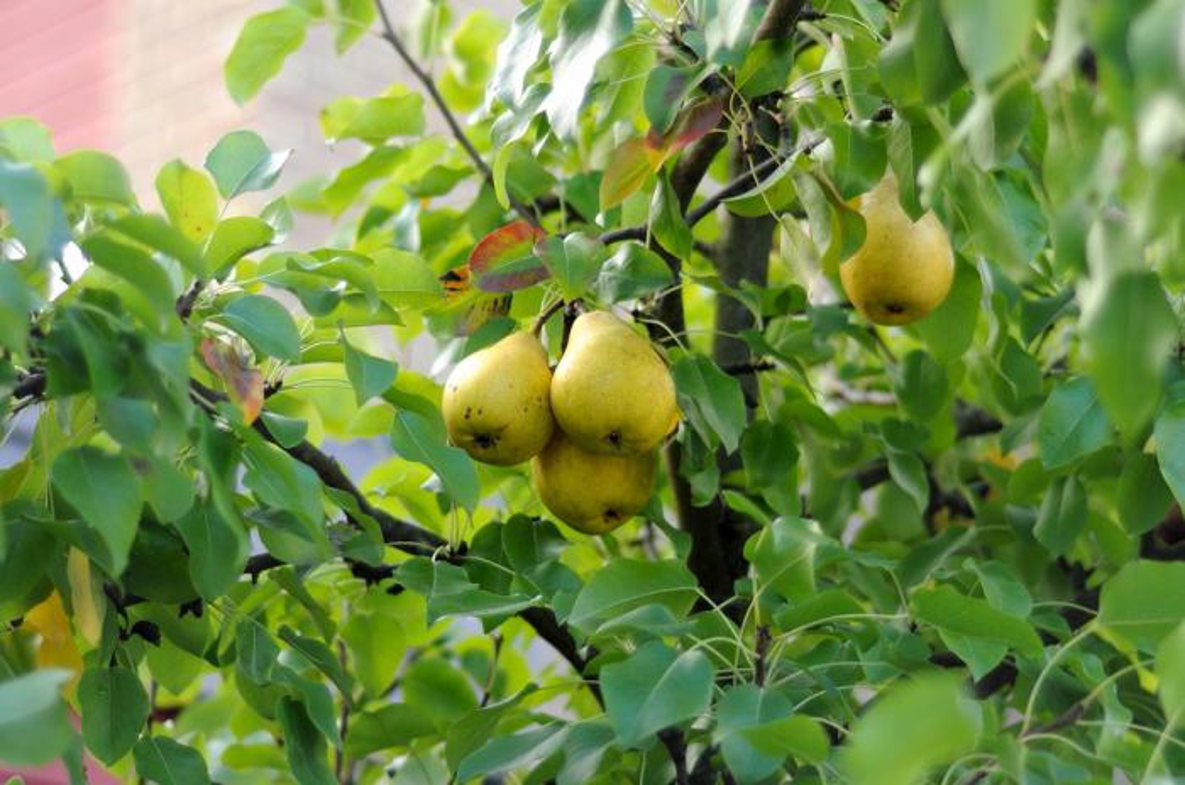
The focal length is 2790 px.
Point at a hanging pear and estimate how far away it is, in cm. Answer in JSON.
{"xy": [898, 261], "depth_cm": 178.7}
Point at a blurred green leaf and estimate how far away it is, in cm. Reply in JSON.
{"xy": [654, 691], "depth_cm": 150.6}
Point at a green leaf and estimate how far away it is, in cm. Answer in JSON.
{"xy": [1129, 347], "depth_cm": 119.6}
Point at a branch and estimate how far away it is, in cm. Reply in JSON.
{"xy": [718, 195], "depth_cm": 182.6}
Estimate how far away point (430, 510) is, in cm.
198.1
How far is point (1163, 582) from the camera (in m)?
1.555
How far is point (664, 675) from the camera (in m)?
1.521
